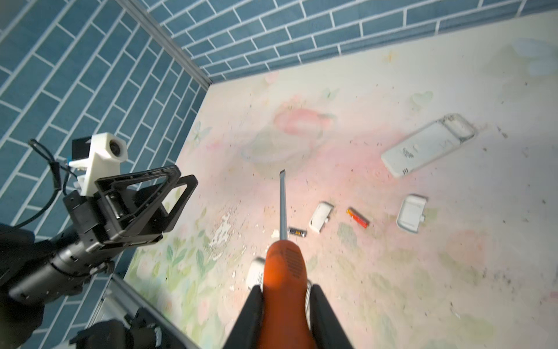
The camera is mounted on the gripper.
Q: Which one is closer to the lens, point (234, 23) or point (467, 285), in this image? Tell me briefly.
A: Going with point (467, 285).
Q: dist point (459, 326) to point (467, 285), in centimetres? Round it. Tell me briefly.
A: Roughly 5 cm.
Q: In this picture, how far from the camera is point (162, 170), in centimetres? Round it. Tell me briefly.
A: That's 23 cm.
Q: Along the viewing direction, how far away is point (412, 151), in centimetres? Round it. Tell me briefly.
A: Roughly 34 cm.
Q: camera to point (89, 195) longer than camera to point (459, 326)? True or false?
A: False
Q: What depth does the camera see point (477, 252) at, in centimetres? Round it. Tell me briefly.
A: 27 cm, roughly.
